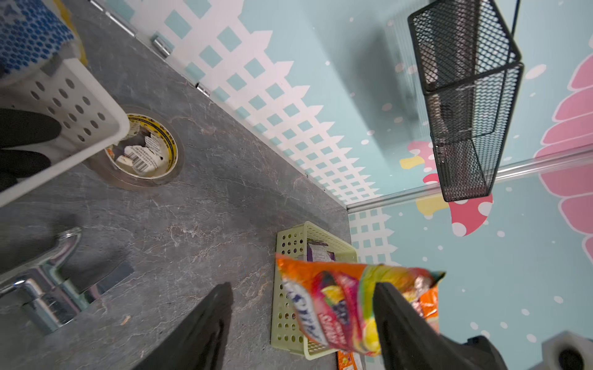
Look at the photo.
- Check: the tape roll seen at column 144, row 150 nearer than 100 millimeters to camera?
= no
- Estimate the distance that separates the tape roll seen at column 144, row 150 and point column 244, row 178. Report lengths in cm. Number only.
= 18.3
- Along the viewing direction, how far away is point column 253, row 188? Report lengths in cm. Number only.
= 43.4
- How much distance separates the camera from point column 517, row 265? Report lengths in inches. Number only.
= 24.3
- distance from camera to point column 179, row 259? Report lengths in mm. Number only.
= 277
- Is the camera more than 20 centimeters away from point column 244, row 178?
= yes
